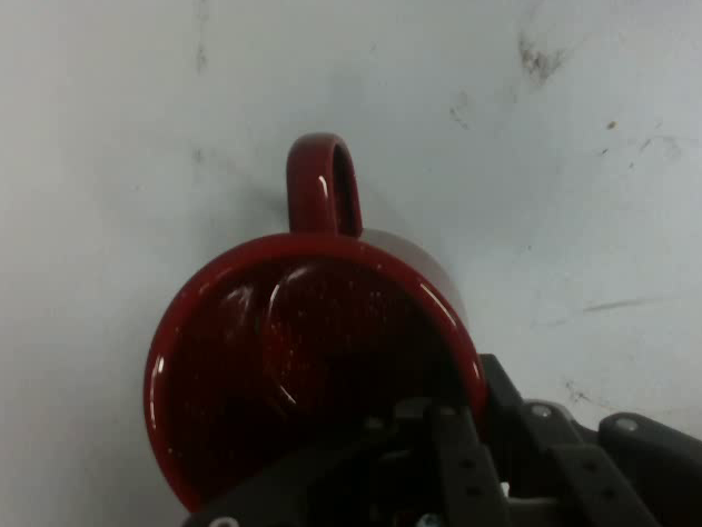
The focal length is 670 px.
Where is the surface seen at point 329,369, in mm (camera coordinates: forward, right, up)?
(224, -7, -36)

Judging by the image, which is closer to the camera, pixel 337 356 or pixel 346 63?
pixel 337 356

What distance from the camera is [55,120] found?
0.303 meters

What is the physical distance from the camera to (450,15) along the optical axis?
0.275 meters

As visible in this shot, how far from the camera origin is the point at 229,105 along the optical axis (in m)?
0.289

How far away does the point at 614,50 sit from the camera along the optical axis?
26.5cm

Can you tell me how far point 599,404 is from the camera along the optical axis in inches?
10.36

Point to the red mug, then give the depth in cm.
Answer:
(296, 365), 22.4 cm

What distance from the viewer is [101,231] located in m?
0.298

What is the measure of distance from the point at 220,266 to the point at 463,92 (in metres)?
0.151

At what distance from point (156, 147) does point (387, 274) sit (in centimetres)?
17.5

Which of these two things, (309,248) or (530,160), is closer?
(309,248)

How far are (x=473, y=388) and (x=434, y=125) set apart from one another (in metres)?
0.145

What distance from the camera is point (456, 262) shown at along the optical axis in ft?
0.892

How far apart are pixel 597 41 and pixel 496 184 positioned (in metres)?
0.067

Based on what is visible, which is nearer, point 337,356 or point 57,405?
point 337,356

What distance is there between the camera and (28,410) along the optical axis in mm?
303

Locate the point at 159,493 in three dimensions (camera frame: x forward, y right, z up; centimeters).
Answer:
(29.2, -8.2, -9.9)
